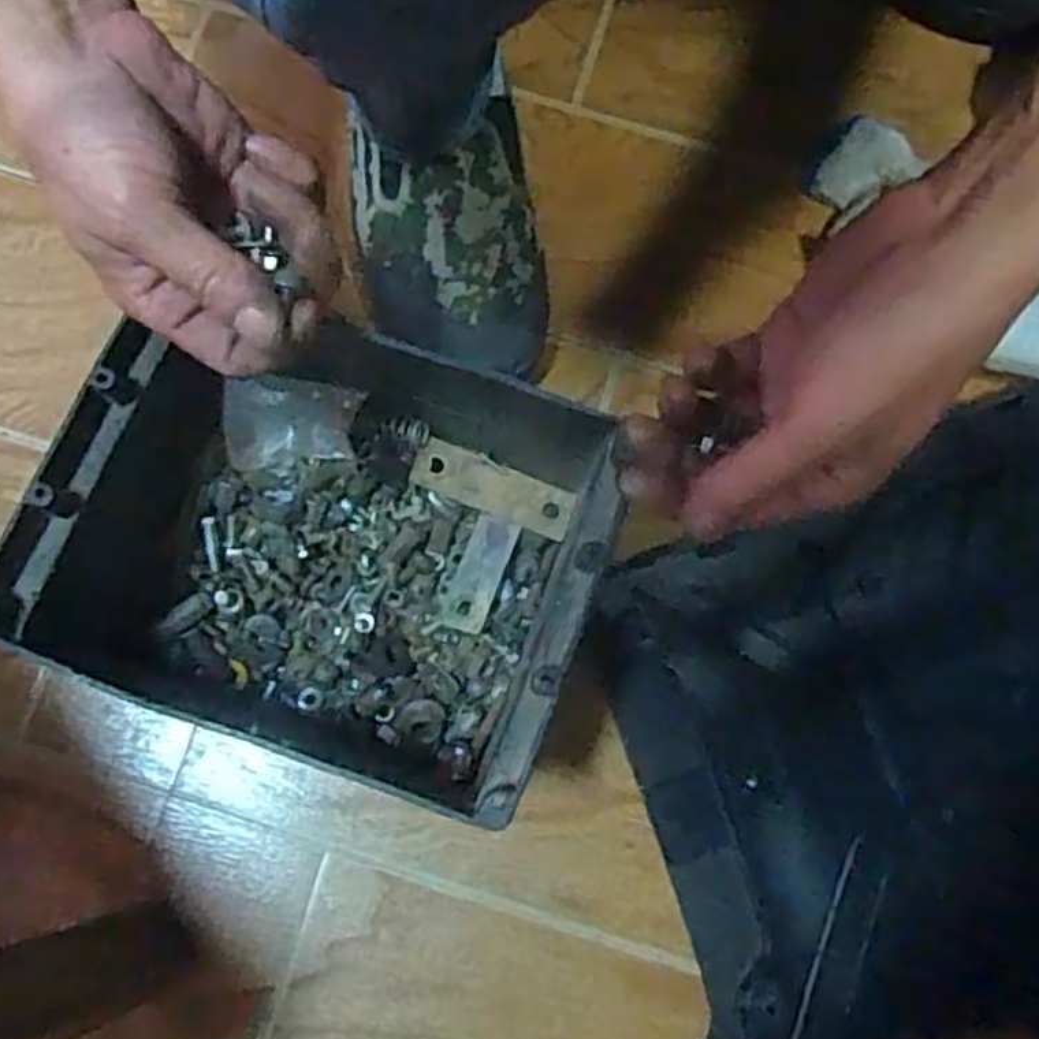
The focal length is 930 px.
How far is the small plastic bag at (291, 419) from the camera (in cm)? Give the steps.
Edges: (221, 408), (359, 408)
Real size ≈ 6.8 cm
Size in the image = 359 - 221 = 138 px
Depth = focal length · real size / size in the image = 930 · 6.8 / 138 = 45.8 cm
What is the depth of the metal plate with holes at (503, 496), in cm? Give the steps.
Edges: (415, 456), (570, 522)
Real size ≈ 8.4 cm
Size in the image = √((570 - 415)² + (522 - 456)²) = 168 px
Depth = focal length · real size / size in the image = 930 · 8.4 / 168 = 46.5 cm
